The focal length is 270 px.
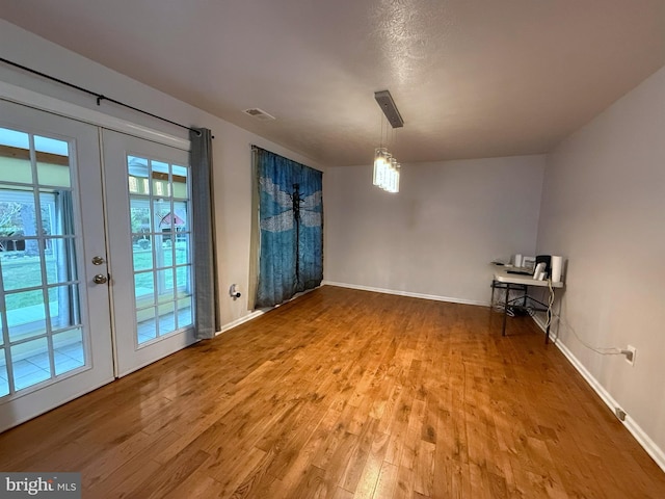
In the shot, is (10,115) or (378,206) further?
(378,206)

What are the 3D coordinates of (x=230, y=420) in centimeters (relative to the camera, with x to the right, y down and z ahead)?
(-70, 117, 187)

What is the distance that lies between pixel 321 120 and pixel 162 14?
1.70 meters

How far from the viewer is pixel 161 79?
2234 millimetres

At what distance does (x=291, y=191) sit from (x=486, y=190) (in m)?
3.17

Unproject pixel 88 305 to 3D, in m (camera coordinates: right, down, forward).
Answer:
(-1.86, 0.42, 2.09)

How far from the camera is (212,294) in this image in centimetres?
295

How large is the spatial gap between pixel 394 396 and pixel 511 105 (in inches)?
107

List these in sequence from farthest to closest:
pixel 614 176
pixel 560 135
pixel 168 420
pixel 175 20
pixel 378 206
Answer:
1. pixel 378 206
2. pixel 560 135
3. pixel 614 176
4. pixel 168 420
5. pixel 175 20

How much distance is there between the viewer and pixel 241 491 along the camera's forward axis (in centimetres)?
138

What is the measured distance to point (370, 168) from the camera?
524 centimetres

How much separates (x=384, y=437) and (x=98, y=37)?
3122 mm

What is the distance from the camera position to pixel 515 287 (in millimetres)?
4234

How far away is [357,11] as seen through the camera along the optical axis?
4.65 ft

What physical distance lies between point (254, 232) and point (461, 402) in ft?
9.65

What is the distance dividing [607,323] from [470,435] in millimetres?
1561

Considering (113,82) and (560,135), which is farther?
(560,135)

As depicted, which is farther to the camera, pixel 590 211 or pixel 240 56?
pixel 590 211

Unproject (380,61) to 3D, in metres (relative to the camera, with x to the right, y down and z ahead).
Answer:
(0.33, -1.27, 1.85)

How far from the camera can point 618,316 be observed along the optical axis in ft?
6.93

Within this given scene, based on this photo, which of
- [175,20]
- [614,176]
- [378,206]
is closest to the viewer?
[175,20]

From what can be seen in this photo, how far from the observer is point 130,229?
2.31m

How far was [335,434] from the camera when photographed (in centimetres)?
177
